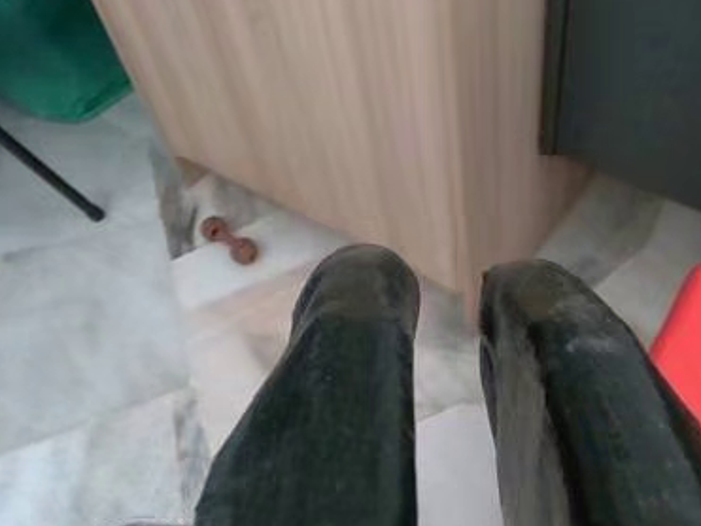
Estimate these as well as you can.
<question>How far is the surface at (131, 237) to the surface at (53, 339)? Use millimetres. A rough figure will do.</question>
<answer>approximately 194 millimeters</answer>
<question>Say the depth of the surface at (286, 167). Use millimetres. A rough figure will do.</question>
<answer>approximately 974 millimeters</answer>
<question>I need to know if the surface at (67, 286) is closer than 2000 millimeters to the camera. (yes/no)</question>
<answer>yes</answer>
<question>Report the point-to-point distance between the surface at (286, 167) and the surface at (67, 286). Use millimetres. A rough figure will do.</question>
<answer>approximately 423 millimeters</answer>
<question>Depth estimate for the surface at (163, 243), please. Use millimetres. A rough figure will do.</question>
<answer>approximately 1179 millimeters</answer>
